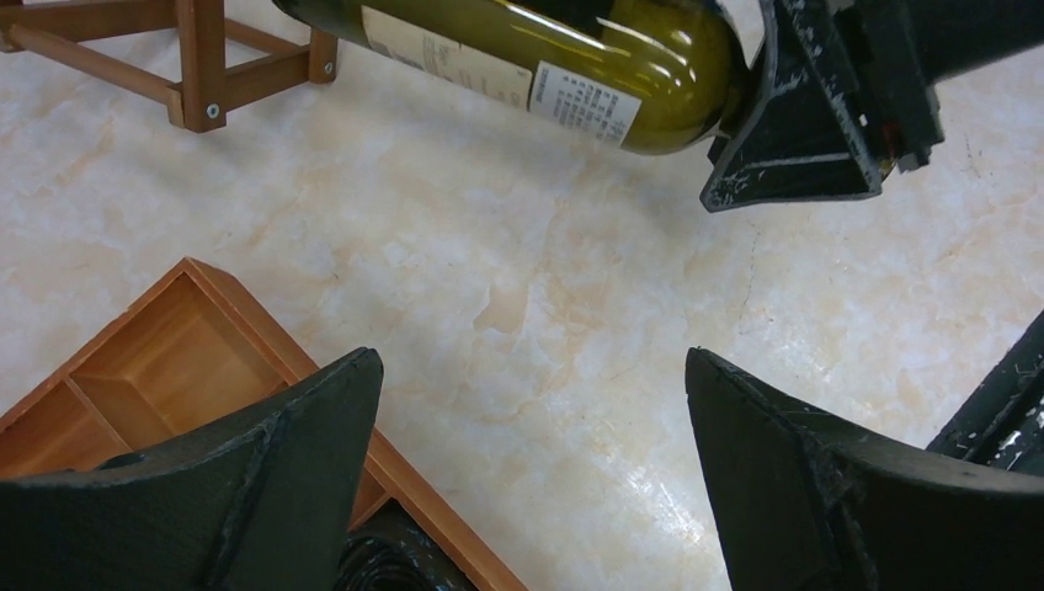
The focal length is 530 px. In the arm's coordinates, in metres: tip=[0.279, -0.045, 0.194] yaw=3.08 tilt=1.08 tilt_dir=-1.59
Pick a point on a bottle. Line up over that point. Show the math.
Bottle: at (624, 68)
Going straight down, the gripper lands at: (552, 389)
Error right in the picture ≈ 0.034 m
Error up in the picture ≈ 0.123 m
Picture right, in the arm's axes = (cos(yaw), sin(yaw)) = (cos(3.08), sin(3.08)) = (-0.998, 0.062)
Picture up, in the arm's axes = (-sin(yaw), cos(yaw)) = (-0.062, -0.998)
Move = error right * picture right + error up * picture up = 0.034 * (-0.998, 0.062) + 0.123 * (-0.062, -0.998) = (-0.042, -0.121) m
Goal = tip + move = (0.279, -0.045) + (-0.042, -0.121) = (0.237, -0.166) m
Length of the move = sqrt((-0.042)^2 + (-0.121)^2) = 0.128 m
Already lined up (within 0.02 m)? 0.128 >= 0.02, so no
